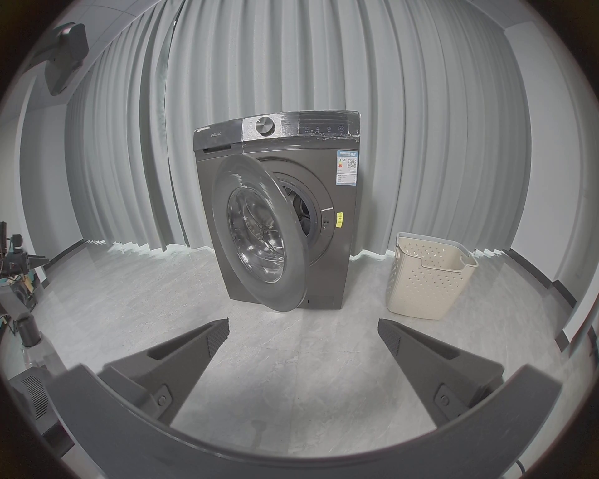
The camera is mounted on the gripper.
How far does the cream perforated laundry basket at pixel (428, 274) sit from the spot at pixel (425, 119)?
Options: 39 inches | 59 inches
39 inches

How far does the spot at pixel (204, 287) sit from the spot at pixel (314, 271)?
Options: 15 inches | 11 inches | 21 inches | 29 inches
29 inches

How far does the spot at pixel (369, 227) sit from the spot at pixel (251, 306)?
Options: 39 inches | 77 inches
39 inches

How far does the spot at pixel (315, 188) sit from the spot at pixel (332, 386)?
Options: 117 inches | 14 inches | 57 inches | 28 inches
28 inches

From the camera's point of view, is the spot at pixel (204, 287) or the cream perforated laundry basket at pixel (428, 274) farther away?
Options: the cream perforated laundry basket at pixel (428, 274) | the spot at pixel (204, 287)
the spot at pixel (204, 287)

